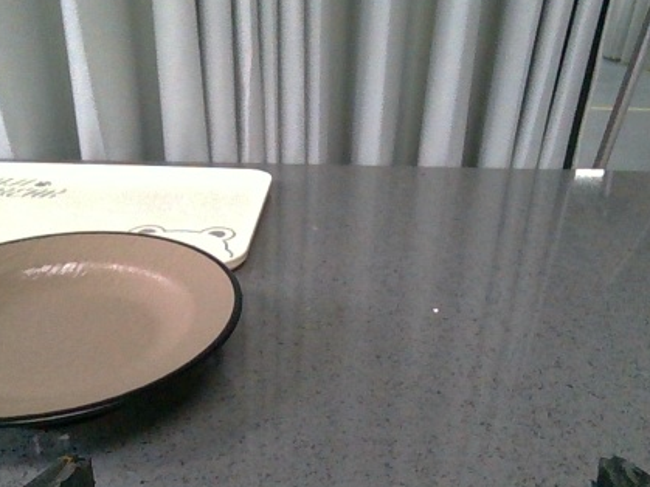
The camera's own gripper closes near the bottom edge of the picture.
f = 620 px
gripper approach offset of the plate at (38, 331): 10.4 in
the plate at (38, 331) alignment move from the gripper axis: 6.4 in left; 4.9 in down
